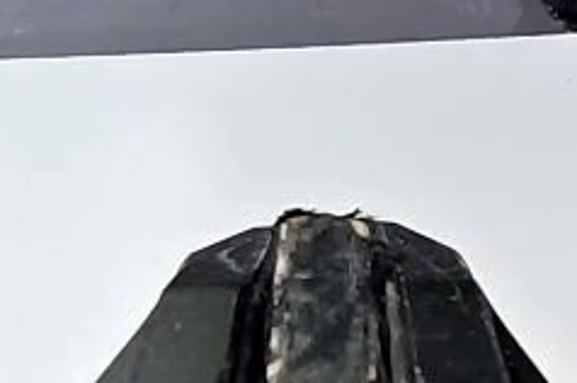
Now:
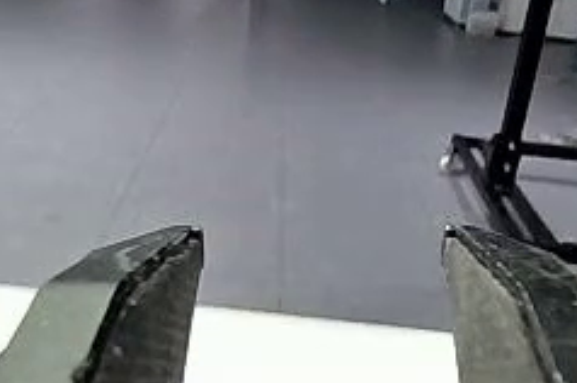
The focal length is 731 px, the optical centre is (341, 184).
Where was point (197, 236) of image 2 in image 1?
on the gripper
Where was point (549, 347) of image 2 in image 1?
on the gripper
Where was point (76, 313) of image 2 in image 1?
on the gripper
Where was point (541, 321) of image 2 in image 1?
on the gripper
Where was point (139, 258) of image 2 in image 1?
on the gripper
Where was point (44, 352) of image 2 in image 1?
on the gripper
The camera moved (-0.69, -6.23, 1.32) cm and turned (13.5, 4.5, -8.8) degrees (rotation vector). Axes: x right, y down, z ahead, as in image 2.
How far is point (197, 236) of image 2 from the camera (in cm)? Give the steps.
Same point in image 1: it moves with the camera, so can't triangulate
Depth by eye: about 9.4 cm
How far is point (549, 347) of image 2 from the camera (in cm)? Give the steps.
Same point in image 1: it moves with the camera, so can't triangulate
Depth by eye: about 6.8 cm
